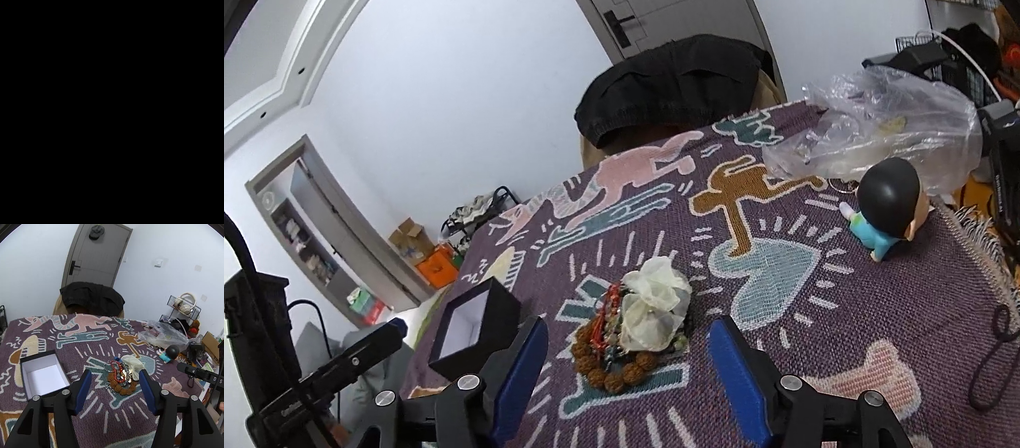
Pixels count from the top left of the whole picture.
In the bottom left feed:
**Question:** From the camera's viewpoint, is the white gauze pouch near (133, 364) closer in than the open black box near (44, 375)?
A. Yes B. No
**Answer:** B. No

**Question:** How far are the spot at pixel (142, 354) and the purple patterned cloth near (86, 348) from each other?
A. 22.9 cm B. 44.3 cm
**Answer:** A. 22.9 cm

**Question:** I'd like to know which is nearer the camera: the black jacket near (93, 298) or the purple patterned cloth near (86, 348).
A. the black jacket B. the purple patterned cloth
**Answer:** B. the purple patterned cloth

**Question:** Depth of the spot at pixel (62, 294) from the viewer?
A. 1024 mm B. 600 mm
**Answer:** B. 600 mm

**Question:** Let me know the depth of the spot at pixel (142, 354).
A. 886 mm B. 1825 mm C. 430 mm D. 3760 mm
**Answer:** C. 430 mm

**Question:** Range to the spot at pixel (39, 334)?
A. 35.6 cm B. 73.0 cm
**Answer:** A. 35.6 cm

